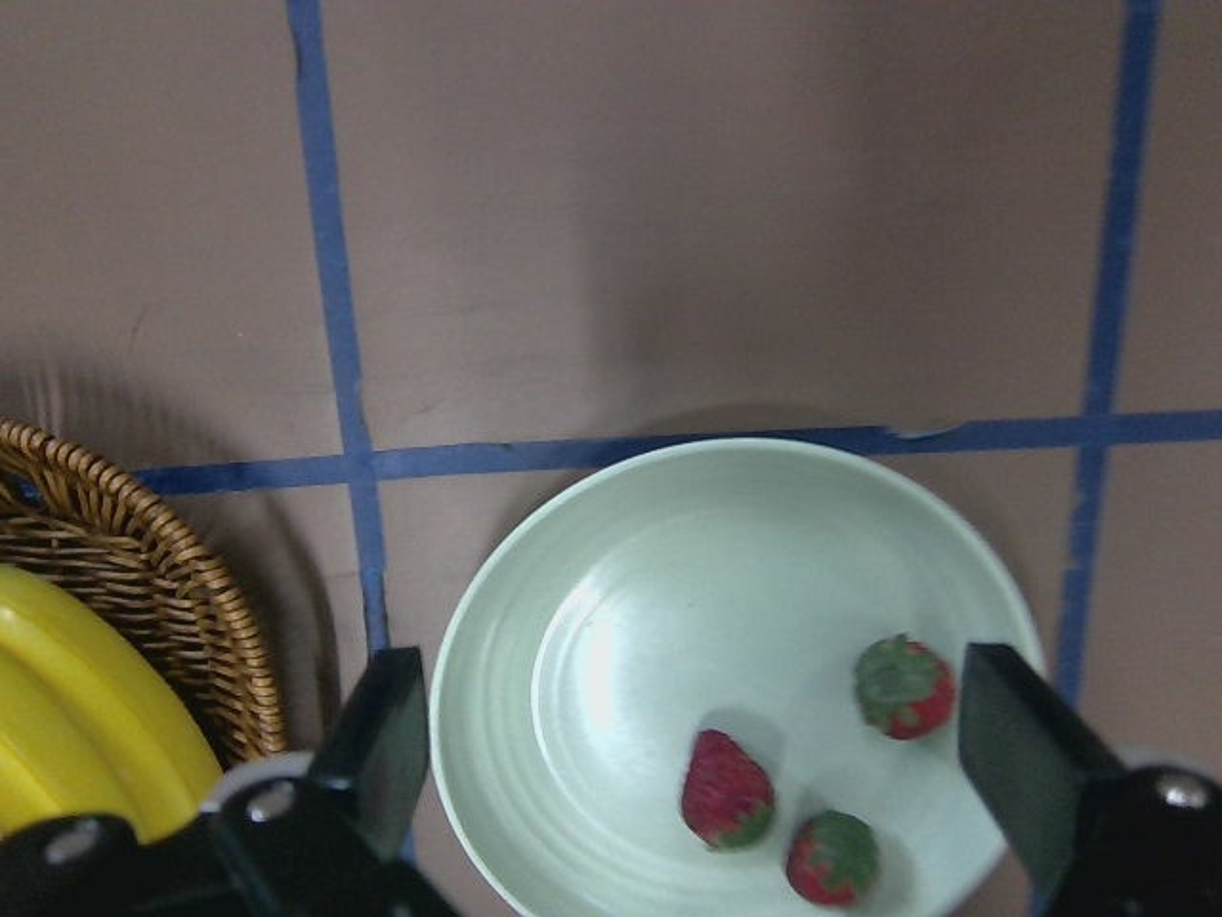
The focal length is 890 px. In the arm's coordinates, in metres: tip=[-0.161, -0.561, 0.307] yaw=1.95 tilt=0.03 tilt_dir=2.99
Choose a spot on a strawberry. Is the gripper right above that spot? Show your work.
Strawberry: at (728, 788)
Spot straight below the gripper: (662, 493)
Gap right in the picture ~ 0.021 m
Gap up in the picture ~ -0.105 m
Picture right, in the arm's axes = (cos(yaw), sin(yaw)) = (cos(1.95), sin(1.95)) = (-0.370, 0.929)
Picture up, in the arm's axes = (-sin(yaw), cos(yaw)) = (-0.929, -0.370)
Move = gap right * picture right + gap up * picture up = 0.021 * (-0.370, 0.929) + (-0.105) * (-0.929, -0.370) = (0.090, 0.058) m
New position = tip + move = (-0.161, -0.561) + (0.090, 0.058) = (-0.071, -0.503) m
Length of the move = sqrt(0.090**2 + 0.058**2) = 0.107 m
Lined up (within 0.02 m)? 0.107 >= 0.02, so no
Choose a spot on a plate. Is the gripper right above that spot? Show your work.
Plate: at (707, 583)
Spot straight below the gripper: (662, 493)
Gap right in the picture ~ 0.016 m
Gap up in the picture ~ -0.035 m
Picture right, in the arm's axes = (cos(yaw), sin(yaw)) = (cos(1.95), sin(1.95)) = (-0.370, 0.929)
Picture up, in the arm's axes = (-sin(yaw), cos(yaw)) = (-0.929, -0.370)
Move = gap right * picture right + gap up * picture up = 0.016 * (-0.370, 0.929) + (-0.035) * (-0.929, -0.370) = (0.027, 0.028) m
New position = tip + move = (-0.161, -0.561) + (0.027, 0.028) = (-0.134, -0.533) m
Length of the move = sqrt(0.027**2 + 0.028**2) = 0.039 m
Lined up (within 0.02 m)? 0.039 >= 0.02, so no
